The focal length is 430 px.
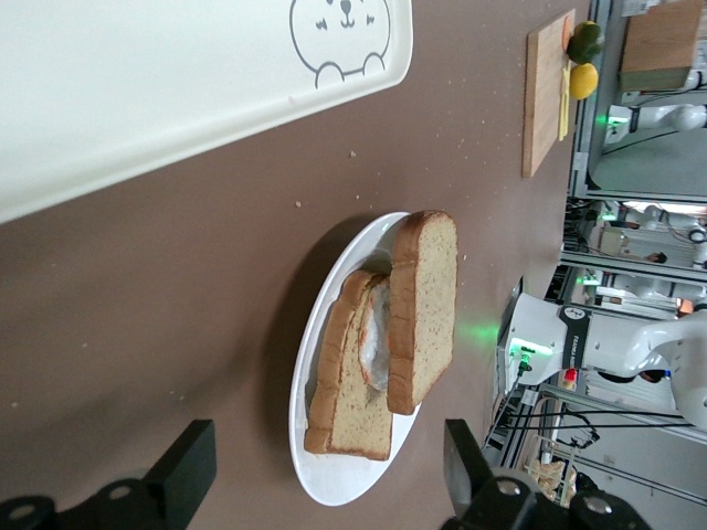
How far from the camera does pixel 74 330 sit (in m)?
0.160

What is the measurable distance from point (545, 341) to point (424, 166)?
0.550m

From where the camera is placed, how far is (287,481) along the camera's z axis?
293mm

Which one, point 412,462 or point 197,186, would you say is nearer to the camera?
point 197,186

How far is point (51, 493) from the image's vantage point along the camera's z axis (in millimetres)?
162

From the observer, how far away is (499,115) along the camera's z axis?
590 millimetres

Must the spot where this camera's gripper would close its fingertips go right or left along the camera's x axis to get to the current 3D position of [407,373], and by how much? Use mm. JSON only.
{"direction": "right", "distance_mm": 44}

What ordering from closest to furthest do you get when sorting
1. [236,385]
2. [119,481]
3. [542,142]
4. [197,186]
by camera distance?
1. [119,481]
2. [197,186]
3. [236,385]
4. [542,142]

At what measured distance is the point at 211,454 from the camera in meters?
0.149

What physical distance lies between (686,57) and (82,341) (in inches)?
118.32

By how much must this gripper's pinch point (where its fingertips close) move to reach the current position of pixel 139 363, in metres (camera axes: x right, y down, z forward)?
(-0.084, -0.021, 0.021)

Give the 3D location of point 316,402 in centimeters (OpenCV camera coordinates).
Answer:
(-2.5, 8.2, 26.6)

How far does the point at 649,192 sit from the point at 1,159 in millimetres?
2225

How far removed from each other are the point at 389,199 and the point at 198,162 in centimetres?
19.1

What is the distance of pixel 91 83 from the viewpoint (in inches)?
5.93

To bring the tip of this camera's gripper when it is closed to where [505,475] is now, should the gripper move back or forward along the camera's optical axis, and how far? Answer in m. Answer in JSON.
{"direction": "back", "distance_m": 0.050}

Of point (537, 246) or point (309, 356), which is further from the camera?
point (537, 246)

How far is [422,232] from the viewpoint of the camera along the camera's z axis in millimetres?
288

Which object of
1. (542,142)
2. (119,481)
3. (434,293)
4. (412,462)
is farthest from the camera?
(542,142)

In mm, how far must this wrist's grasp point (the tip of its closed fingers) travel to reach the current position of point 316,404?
104

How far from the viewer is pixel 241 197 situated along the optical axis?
0.721 ft

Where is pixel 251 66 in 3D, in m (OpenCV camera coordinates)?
(-0.052, -0.100, 0.210)

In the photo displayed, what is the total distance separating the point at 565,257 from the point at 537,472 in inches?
34.36

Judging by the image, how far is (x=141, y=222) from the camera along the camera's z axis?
6.94 inches

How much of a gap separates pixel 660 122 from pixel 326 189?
2547 millimetres

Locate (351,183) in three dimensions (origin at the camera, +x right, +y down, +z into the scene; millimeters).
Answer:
(-4, -61, 305)

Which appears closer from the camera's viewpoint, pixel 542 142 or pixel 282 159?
pixel 282 159
